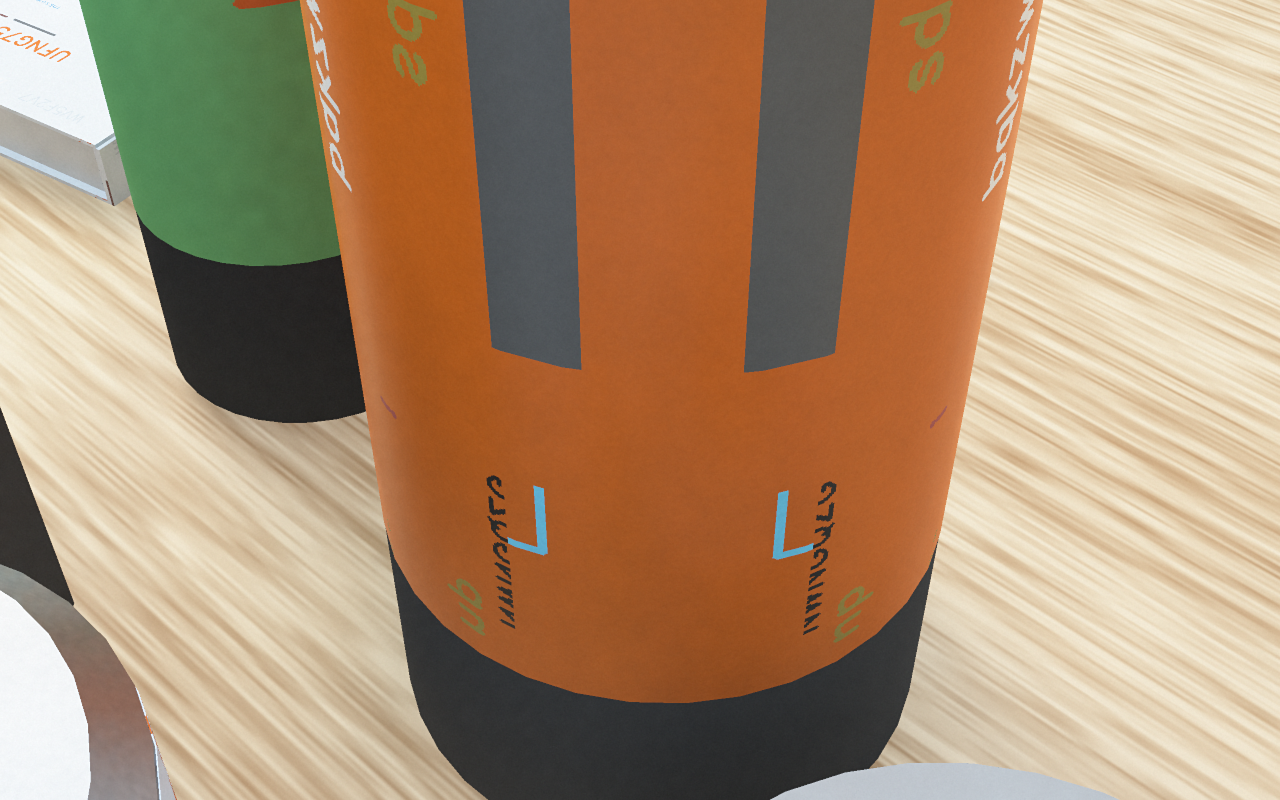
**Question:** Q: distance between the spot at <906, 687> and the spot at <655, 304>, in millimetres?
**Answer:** Around 116 millimetres

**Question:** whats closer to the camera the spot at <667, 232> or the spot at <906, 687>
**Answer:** The spot at <667, 232>

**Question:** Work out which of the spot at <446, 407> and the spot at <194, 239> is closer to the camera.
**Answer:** The spot at <446, 407>

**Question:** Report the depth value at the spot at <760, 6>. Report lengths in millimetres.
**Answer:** Around 149 millimetres

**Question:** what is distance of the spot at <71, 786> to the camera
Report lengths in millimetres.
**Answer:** Around 118 millimetres

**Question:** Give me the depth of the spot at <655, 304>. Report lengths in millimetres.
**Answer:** Around 173 millimetres

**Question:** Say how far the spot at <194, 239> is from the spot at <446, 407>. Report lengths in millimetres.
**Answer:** Around 115 millimetres

